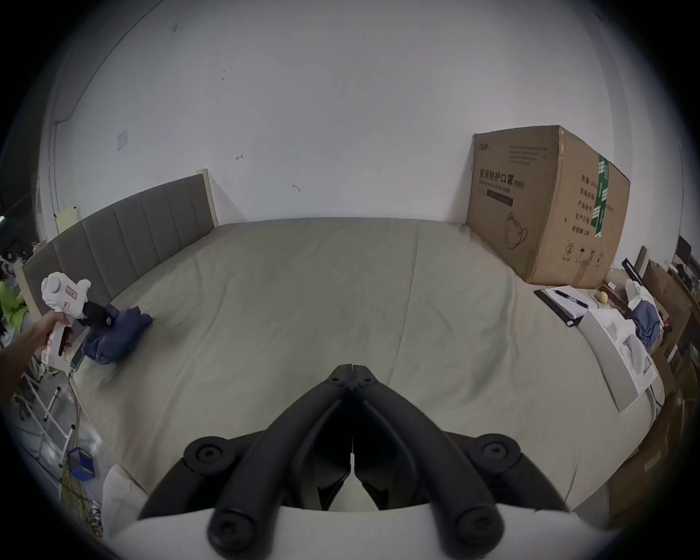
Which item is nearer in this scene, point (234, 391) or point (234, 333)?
point (234, 391)

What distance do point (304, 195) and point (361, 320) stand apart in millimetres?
865

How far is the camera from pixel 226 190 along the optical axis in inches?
40.59

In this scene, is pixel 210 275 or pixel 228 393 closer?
pixel 228 393

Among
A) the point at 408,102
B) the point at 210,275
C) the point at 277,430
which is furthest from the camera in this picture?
the point at 408,102

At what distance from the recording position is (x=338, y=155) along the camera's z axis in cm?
90.2

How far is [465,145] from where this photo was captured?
0.784 meters

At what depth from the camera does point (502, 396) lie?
0.228 m

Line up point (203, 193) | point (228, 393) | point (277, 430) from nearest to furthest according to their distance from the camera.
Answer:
1. point (277, 430)
2. point (228, 393)
3. point (203, 193)

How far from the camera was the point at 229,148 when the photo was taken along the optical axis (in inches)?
35.23

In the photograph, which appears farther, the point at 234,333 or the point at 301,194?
the point at 301,194

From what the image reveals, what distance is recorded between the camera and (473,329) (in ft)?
1.170

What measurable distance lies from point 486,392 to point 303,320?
34.9 centimetres

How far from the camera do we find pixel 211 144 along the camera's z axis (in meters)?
0.878

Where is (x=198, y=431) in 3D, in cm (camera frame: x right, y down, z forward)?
(-21.4, 21.4, 18.8)

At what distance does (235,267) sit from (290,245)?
213 millimetres

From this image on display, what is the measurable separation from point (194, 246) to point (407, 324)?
3.295ft

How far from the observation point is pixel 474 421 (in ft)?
0.683

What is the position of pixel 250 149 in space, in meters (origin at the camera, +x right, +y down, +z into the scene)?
(-0.538, -0.711, 0.902)

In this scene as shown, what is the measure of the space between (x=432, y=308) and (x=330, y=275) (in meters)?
0.269

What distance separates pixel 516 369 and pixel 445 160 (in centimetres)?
96.9

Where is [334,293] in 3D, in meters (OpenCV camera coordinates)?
(-0.035, 0.030, 0.473)

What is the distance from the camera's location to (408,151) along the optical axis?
0.853 metres
